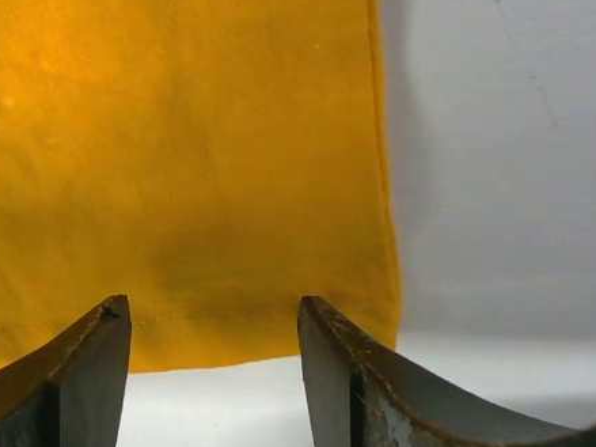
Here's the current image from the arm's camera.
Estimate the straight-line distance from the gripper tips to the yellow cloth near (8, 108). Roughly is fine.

7 cm

